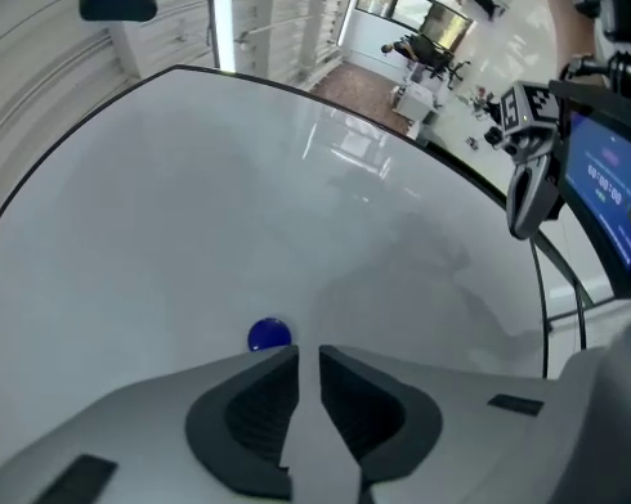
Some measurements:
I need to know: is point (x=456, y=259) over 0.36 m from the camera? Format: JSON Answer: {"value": false}
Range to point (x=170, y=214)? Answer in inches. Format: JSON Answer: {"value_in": 7.5}
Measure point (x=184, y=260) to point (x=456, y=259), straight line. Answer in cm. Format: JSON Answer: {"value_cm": 33.0}
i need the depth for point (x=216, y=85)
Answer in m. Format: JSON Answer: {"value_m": 0.282}
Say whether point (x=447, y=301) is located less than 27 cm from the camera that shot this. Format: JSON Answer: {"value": true}
